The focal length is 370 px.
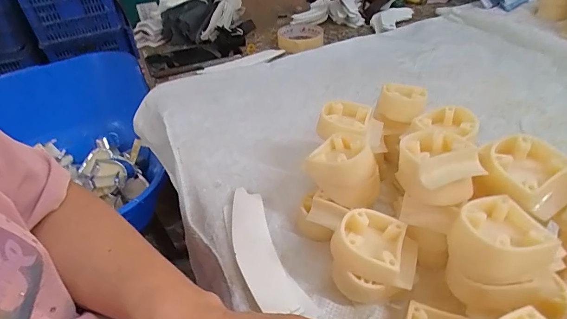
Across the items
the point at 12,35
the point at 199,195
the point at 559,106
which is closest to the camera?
the point at 199,195

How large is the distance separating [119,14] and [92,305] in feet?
6.124

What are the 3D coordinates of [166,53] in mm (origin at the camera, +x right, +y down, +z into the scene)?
(-231, -210, 728)

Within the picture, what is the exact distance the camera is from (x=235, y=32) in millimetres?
678

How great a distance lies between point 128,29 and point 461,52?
1691 millimetres

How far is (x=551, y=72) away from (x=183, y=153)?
1.784 feet

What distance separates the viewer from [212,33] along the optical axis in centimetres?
67.4

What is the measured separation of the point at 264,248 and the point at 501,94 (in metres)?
0.415

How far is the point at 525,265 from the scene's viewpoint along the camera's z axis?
223 mm

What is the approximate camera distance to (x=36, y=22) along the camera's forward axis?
5.749 ft

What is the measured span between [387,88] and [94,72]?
715 millimetres

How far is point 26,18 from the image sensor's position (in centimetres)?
174.4

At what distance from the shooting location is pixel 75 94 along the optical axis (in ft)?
2.860

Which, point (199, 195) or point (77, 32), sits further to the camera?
point (77, 32)

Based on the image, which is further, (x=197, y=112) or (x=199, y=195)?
(x=197, y=112)

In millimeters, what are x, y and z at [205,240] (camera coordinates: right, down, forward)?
(-75, 79, 356)

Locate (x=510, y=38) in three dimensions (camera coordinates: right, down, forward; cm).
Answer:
(40.7, -21.7, 65.9)

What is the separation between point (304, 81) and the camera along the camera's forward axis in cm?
58.0

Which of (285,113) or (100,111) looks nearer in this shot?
(285,113)

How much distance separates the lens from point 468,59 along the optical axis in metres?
0.609

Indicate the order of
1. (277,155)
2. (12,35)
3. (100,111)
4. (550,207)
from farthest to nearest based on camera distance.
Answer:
(12,35)
(100,111)
(277,155)
(550,207)

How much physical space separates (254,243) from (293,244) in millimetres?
37

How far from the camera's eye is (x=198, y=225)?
0.372 m
